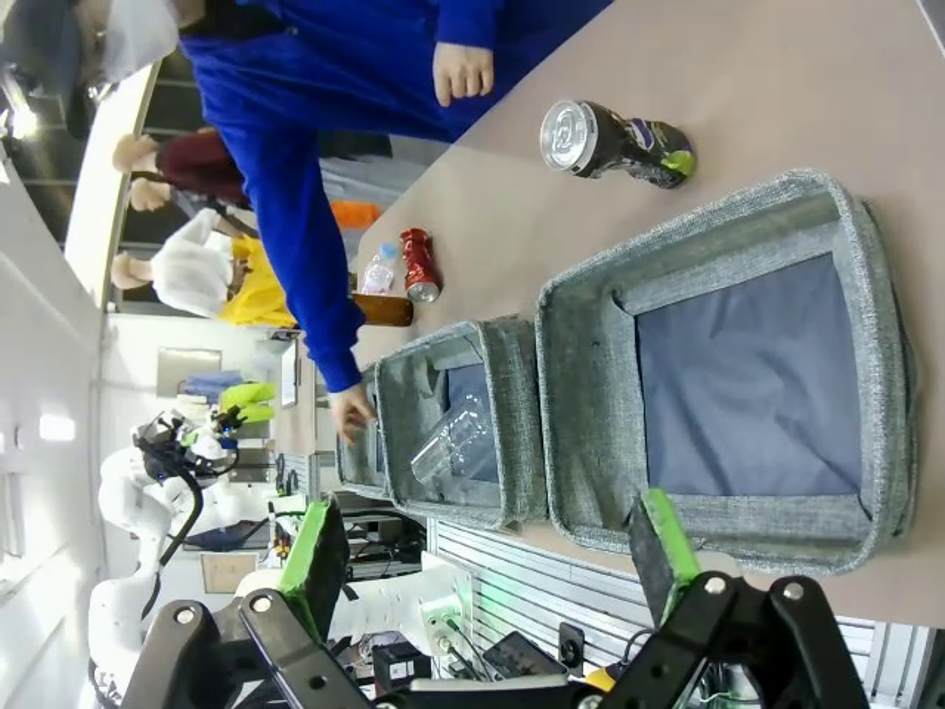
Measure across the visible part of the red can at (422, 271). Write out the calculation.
Physical span ≈ 12.8 cm
Opposite edges: (418, 227), (425, 302)
Apparent span = √((425 - 418)² + (302 - 227)²) = 75 px
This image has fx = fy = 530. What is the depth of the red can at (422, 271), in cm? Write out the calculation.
Distance from the camera = focal length × physical span / apparent span = 530 × 12.8 / 75 = 90.5 cm
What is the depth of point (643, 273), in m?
0.422
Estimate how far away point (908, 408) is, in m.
0.240
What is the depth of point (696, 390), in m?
0.405
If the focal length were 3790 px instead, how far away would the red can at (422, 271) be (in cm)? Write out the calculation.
Distance from the camera = focal length × physical span / apparent span = 3790 × 12.8 / 75 = 646.8 cm
